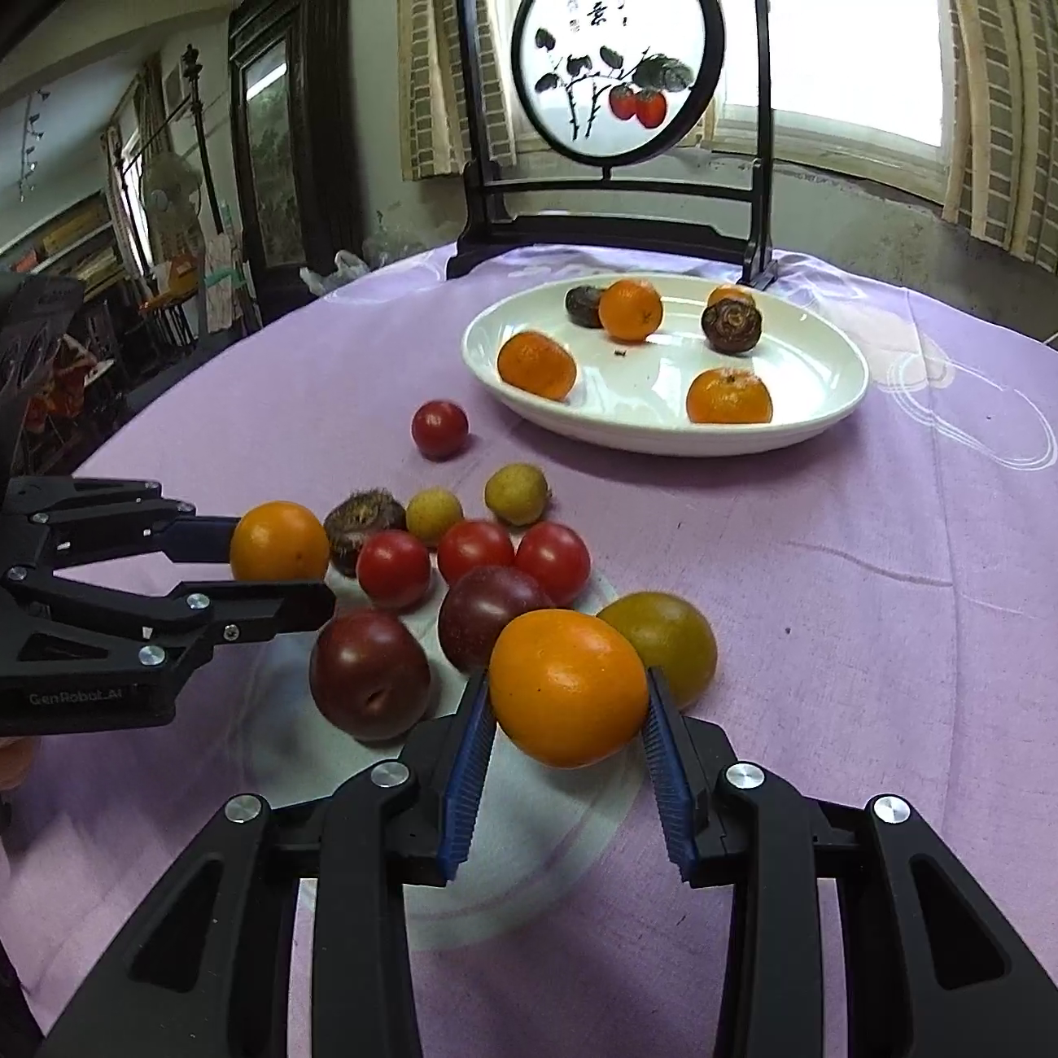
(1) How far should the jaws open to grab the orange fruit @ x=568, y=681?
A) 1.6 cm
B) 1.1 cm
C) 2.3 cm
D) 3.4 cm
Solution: D
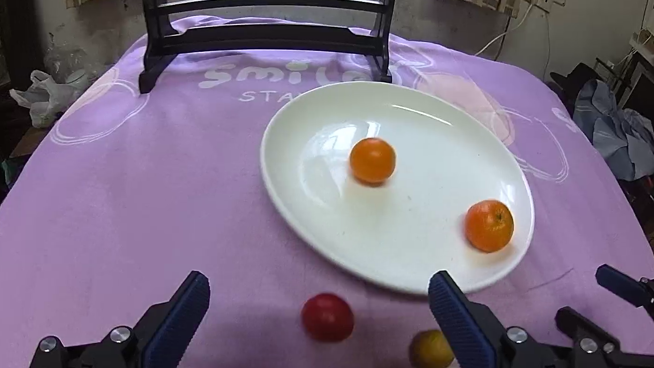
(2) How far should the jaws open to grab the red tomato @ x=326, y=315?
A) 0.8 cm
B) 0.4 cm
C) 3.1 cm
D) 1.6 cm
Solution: C
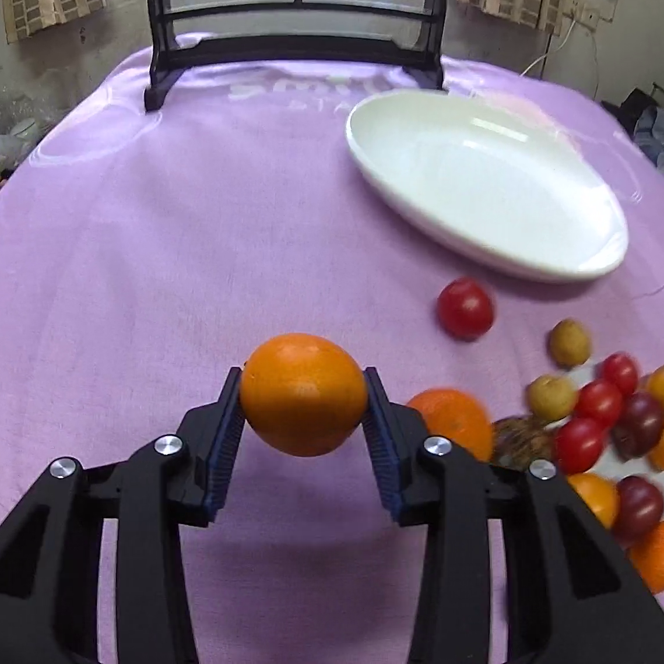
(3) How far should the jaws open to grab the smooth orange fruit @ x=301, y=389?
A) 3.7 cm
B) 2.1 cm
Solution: A
